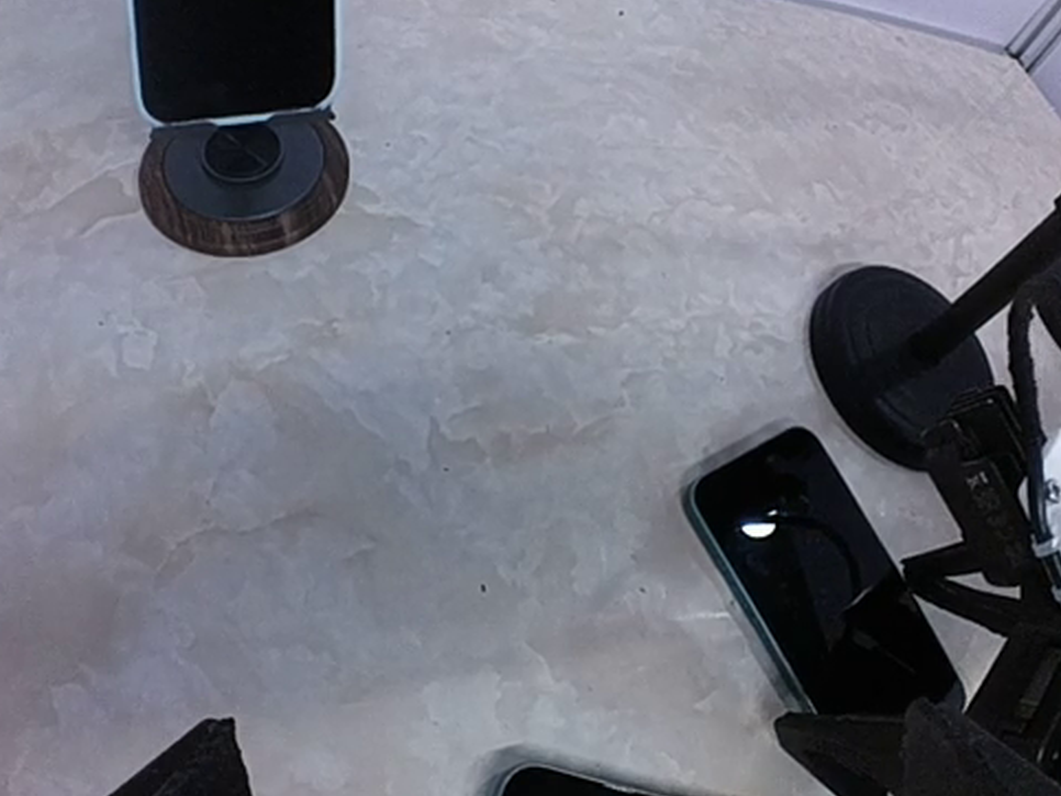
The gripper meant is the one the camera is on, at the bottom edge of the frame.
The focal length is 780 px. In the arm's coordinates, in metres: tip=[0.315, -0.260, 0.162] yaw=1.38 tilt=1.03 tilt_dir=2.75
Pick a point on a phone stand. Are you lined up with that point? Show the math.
Phone stand: pixel (249, 188)
Where the gripper would land if lowered straight down: (422, 784)
Error right in the picture ≈ -0.091 m
Error up in the picture ≈ 0.218 m
Picture right, in the arm's axes = (cos(yaw), sin(yaw)) = (cos(1.38), sin(1.38)) = (0.190, 0.982)
Picture up, in the arm's axes = (-sin(yaw), cos(yaw)) = (-0.982, 0.190)
Move = error right × picture right + error up × picture up = -0.091 × (0.190, 0.982) + 0.218 × (-0.982, 0.190) = (-0.231, -0.048) m
Target = tip + move = (0.315, -0.260) + (-0.231, -0.048) = (0.084, -0.308) m
Distance to move = √((-0.231)² + (-0.048)²) = 0.236 m
Lined up (within 0.02 m)? 0.236 ≥ 0.02, so no
